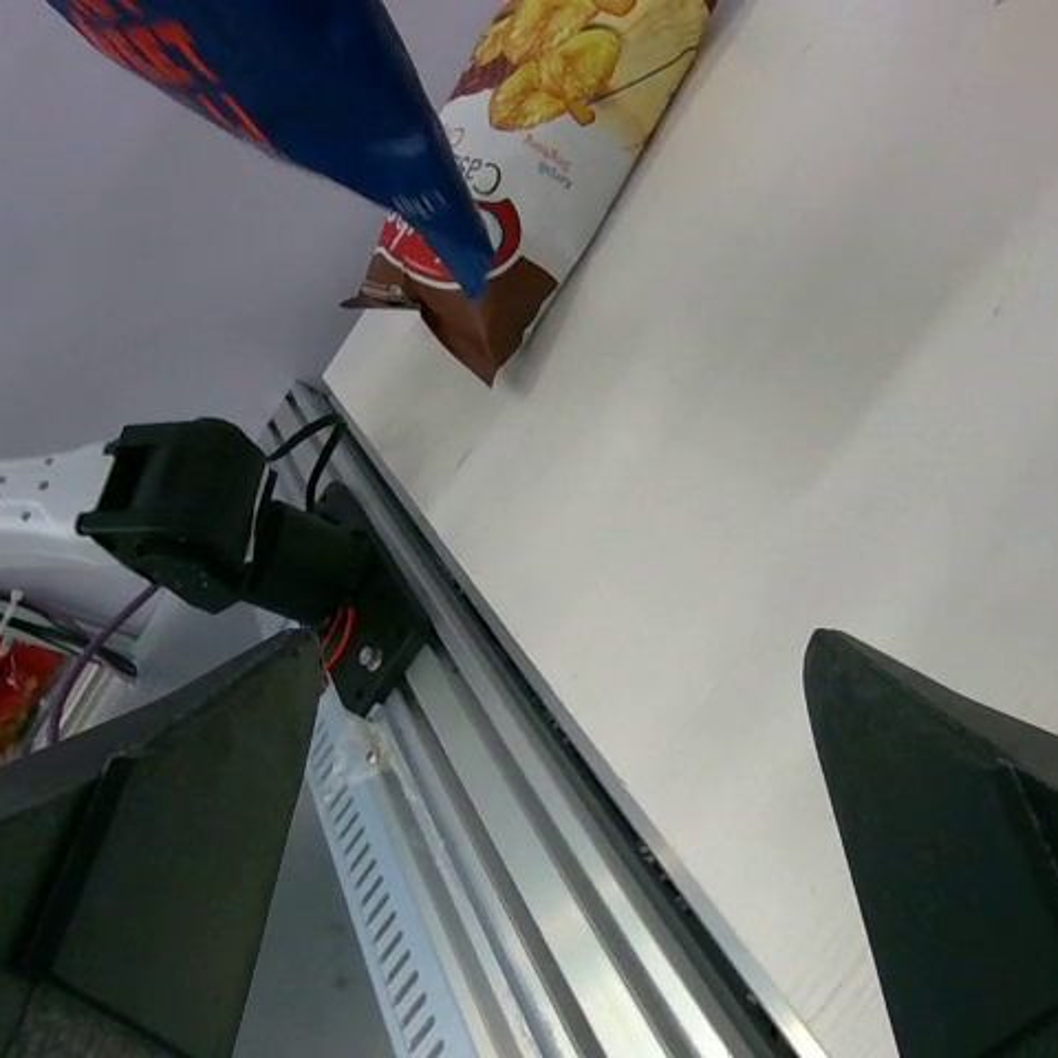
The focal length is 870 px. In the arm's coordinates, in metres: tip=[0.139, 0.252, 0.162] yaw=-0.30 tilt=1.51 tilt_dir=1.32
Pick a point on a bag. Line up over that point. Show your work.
Bag: at (311, 78)
Going straight down, the gripper lands at: (945, 834)
Error right in the picture: about -0.001 m
Error up in the picture: about 0.102 m
Picture right, in the arm's axes = (cos(yaw), sin(yaw)) = (cos(-0.30), sin(-0.30)) = (0.955, -0.296)
Picture up, in the arm's axes = (-sin(yaw), cos(yaw)) = (0.296, 0.955)
Move = error right * picture right + error up * picture up = -0.001 * (0.955, -0.296) + 0.102 * (0.296, 0.955) = (0.029, 0.098) m
New position = tip + move = (0.139, 0.252) + (0.029, 0.098) = (0.168, 0.350) m
Length of the move = sqrt(0.029^2 + 0.098^2) = 0.102 m
Lined up to begin with (within 0.02 m)? 0.102 >= 0.02, so no
